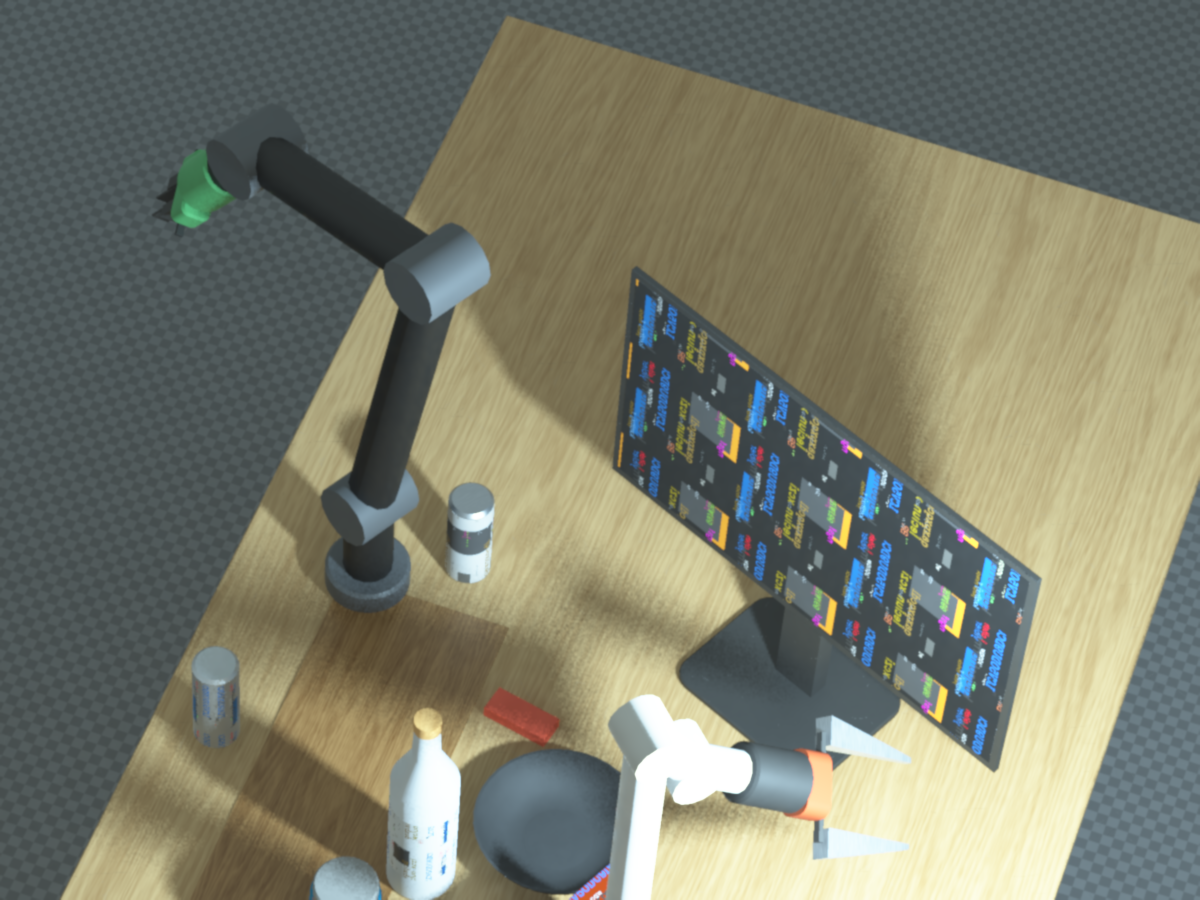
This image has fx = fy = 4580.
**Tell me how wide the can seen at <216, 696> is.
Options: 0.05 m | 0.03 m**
0.05 m

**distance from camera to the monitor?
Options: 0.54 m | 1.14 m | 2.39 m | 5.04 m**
5.04 m

